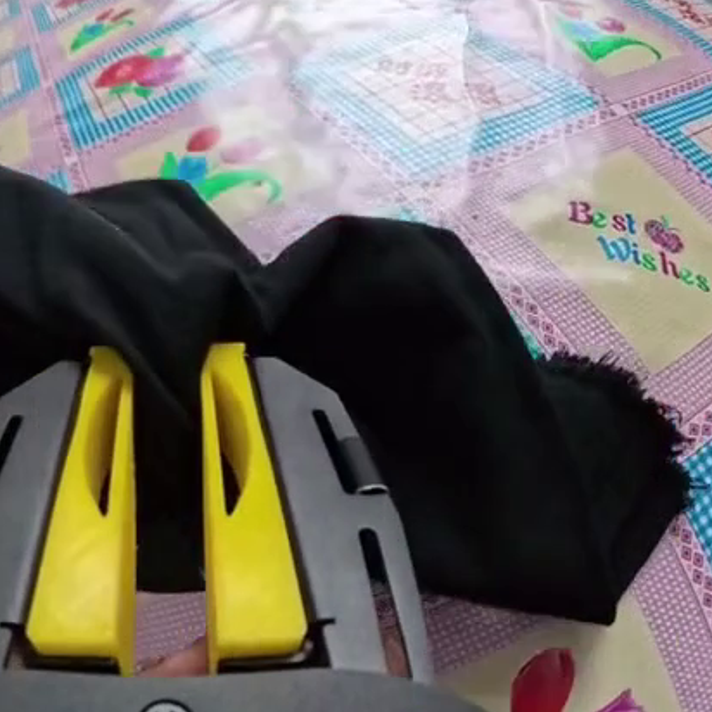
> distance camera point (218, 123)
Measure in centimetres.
56.5 centimeters
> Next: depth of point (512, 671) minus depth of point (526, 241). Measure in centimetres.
-16.4 centimeters
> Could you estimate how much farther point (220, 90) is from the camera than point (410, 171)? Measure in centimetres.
9.8 centimeters
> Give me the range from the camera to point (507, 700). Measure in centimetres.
28.3 centimeters
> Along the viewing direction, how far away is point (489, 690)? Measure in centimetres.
28.6 centimeters
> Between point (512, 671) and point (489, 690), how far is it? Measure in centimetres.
1.9 centimeters
